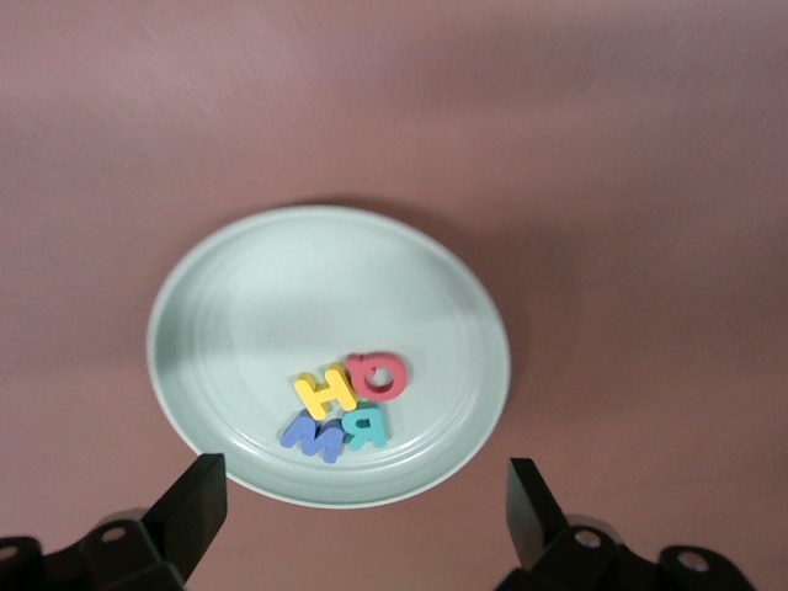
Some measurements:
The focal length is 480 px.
[request] How far into the scene is the mint plate located at x=246, y=297, counting from the camera?
Options: 81 millimeters | 149 millimeters | 273 millimeters | 44 millimeters
[reply] 273 millimeters
[request] For my lab report, what is the width of the mint plate located at x=246, y=297?
Options: 198 millimeters | 307 millimeters
[reply] 198 millimeters
